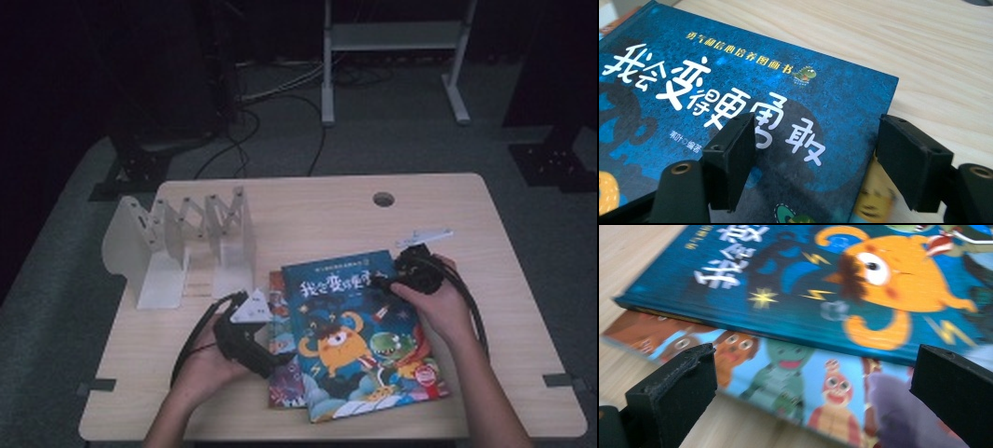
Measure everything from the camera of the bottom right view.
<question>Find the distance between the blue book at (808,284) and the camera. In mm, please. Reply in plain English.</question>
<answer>Somewhere near 137 millimetres.</answer>
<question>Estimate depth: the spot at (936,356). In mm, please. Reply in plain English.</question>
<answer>The camera is 74 millimetres from the spot at (936,356).</answer>
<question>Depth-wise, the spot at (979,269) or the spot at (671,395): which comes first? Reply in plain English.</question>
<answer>The spot at (671,395), I think.</answer>
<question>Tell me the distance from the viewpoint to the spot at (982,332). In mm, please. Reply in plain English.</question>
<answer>About 108 millimetres from the camera.</answer>
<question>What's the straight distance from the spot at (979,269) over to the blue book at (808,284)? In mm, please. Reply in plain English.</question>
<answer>About 125 millimetres, straight-line.</answer>
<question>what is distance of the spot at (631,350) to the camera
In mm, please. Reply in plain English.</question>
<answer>Roughly 128 millimetres from the viewpoint.</answer>
